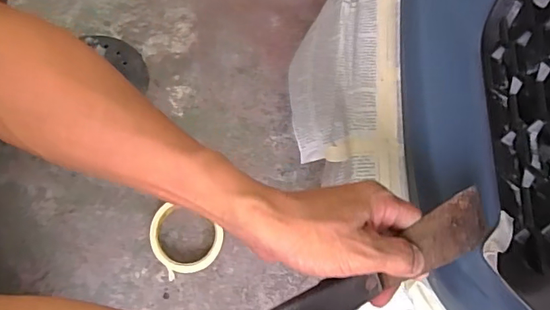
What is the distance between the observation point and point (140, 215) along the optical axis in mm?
615

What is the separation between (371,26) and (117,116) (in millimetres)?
320

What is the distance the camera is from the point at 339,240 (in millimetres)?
310

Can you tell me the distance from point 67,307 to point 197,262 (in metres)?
0.322

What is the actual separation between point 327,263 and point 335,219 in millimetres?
29

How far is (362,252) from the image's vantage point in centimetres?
30.9

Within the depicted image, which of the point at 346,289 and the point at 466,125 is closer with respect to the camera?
the point at 346,289

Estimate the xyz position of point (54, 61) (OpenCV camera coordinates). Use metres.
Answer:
(-0.143, -0.061, 0.286)

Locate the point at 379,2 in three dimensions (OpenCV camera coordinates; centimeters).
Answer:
(11.4, -16.9, 51.7)

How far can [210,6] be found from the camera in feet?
2.371

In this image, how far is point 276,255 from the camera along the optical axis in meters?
0.320

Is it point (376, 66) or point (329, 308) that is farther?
point (376, 66)

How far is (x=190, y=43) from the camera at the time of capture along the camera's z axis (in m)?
0.698

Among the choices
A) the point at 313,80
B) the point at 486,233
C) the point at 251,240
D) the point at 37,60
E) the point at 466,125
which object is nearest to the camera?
the point at 37,60

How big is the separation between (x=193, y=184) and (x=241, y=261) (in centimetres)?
32.1

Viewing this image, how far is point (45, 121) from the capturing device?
290 millimetres

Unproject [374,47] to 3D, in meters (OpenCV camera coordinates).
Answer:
(0.105, -0.115, 0.503)

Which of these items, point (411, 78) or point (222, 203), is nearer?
point (222, 203)

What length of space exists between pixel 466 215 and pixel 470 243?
0.91 inches

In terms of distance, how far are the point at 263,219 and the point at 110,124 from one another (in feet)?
0.395

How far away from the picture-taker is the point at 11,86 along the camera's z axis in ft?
0.919

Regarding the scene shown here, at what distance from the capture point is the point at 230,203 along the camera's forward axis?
0.314 meters

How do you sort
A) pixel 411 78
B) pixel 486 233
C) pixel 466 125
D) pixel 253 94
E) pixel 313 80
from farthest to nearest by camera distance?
pixel 253 94
pixel 313 80
pixel 411 78
pixel 466 125
pixel 486 233
